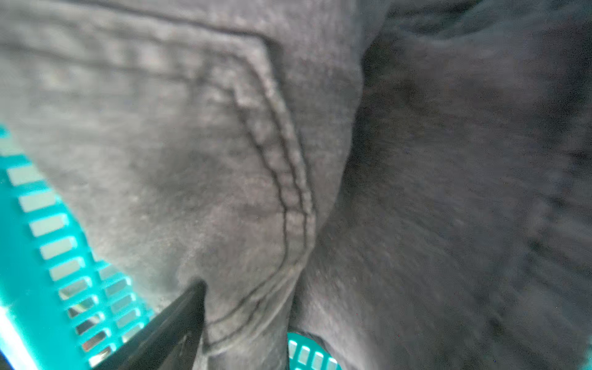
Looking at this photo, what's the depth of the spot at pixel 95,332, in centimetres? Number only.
12.4

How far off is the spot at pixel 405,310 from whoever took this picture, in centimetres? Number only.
8.6

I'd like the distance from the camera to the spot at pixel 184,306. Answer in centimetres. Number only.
7.7

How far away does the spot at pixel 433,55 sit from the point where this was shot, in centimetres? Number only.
7.8

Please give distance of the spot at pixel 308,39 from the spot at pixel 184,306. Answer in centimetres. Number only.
9.3

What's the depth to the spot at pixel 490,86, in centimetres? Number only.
7.2

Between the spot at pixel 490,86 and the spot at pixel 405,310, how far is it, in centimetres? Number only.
8.5

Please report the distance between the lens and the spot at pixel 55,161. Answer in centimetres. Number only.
6.0

